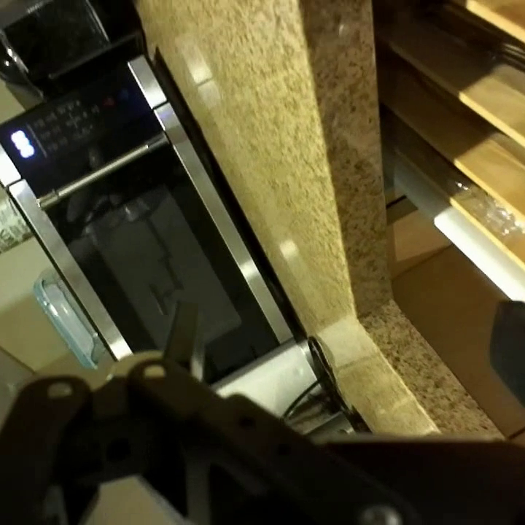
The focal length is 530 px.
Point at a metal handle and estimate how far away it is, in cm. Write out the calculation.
Position in the image: (58, 194)
Endpoints: (39, 205), (165, 136)
Span in the image = sqrt((165 - 39)^2 + (205 - 136)^2) = 144 px
Physical span ≈ 20.2 cm
Distance = focal length * physical span / span in the image = 530 * 20.2 / 144 = 74.3 cm
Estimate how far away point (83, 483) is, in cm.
11.1
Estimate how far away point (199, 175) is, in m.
0.776
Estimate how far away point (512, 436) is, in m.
0.414
